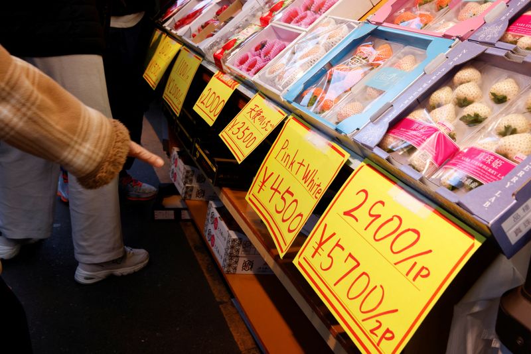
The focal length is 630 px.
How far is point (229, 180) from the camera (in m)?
1.815
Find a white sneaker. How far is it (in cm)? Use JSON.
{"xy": [112, 266], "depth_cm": 198.8}
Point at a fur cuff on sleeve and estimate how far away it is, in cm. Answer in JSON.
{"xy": [110, 160], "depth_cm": 105.8}
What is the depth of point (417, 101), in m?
1.188
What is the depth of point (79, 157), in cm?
101.5
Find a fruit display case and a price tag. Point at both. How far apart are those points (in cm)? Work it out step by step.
Fruit display case: pixel (362, 77), depth: about 136.1 cm
Price tag: pixel (293, 180), depth: about 125.7 cm
Gap in the image plane: about 26.8 cm
Depth gap = 136.1 - 125.7 = 10.4 cm
Total distance = sqrt(gap in the image plane^2 + depth gap^2) = sqrt(26.8^2 + 10.4^2) = 28.7 cm
